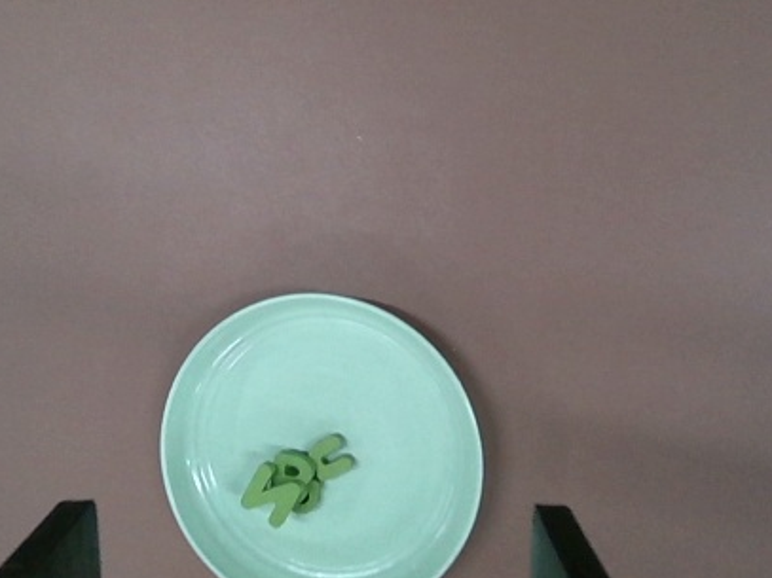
Relative to my fingers, the pale green plate at (298, 368) is on my left.
The along-axis distance from the fingertips to the pale green plate at (298, 368) works out to 29.6 cm.
